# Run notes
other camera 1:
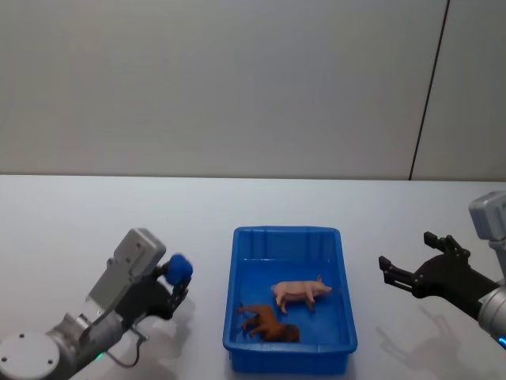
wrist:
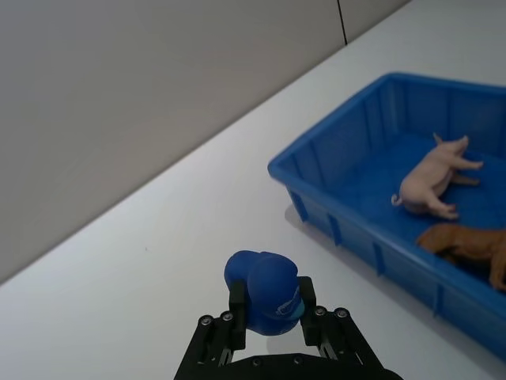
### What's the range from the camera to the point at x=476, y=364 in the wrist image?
0.186 metres.

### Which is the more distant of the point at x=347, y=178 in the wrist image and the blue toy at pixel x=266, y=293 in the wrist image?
The point at x=347, y=178 in the wrist image.

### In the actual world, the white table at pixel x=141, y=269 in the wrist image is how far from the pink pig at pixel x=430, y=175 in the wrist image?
0.294 metres.

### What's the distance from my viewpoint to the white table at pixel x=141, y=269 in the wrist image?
0.332 metres.

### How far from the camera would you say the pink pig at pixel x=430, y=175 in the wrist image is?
0.257 metres.

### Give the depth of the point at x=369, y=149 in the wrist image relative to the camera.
0.330 metres.

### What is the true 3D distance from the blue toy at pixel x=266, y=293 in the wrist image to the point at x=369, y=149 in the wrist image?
0.233 metres.

